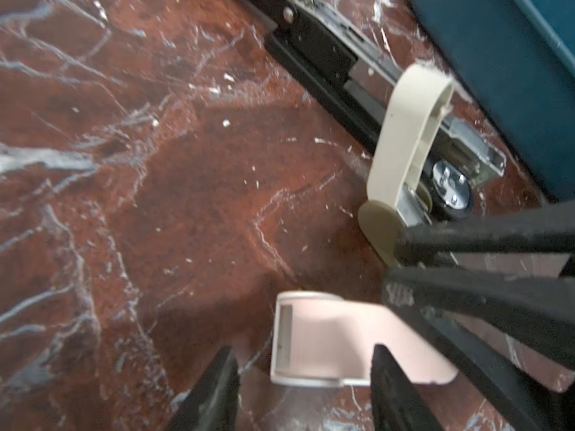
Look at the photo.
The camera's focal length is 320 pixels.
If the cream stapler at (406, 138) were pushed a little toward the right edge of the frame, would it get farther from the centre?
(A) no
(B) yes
(B)
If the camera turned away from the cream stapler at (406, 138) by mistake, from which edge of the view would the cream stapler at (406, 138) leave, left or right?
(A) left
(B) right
(B)
